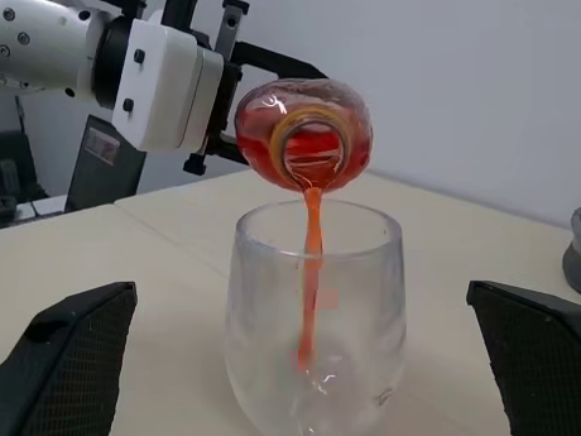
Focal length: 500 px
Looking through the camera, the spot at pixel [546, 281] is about 19.7 in away.
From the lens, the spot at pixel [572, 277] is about 19.1 in away.
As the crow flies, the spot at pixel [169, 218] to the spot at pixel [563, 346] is 24.1 in.
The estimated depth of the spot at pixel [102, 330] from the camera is 3.2 in.
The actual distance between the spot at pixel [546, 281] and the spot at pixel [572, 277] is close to 0.9 in.
